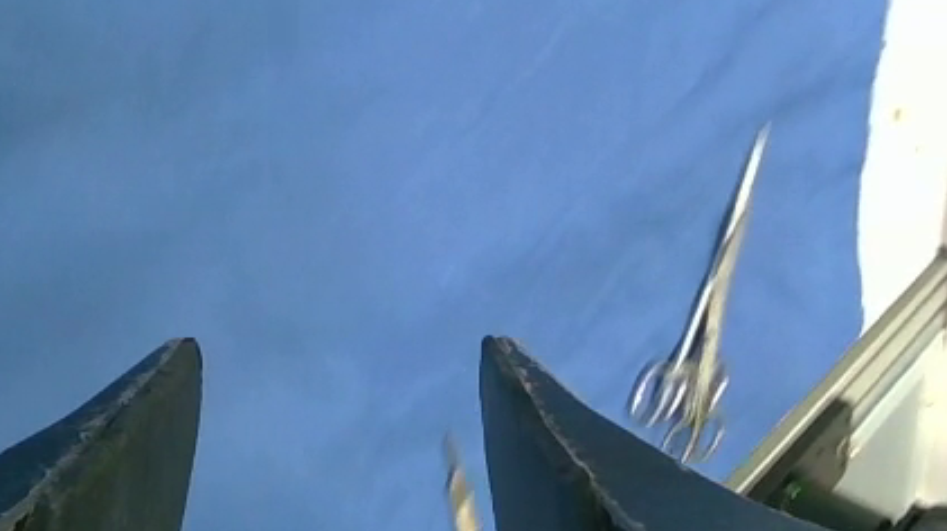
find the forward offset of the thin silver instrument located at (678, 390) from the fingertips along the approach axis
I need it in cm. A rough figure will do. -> Still 14 centimeters.
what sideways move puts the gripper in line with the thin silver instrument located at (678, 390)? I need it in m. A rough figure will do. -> Around 0.15 meters to the right.
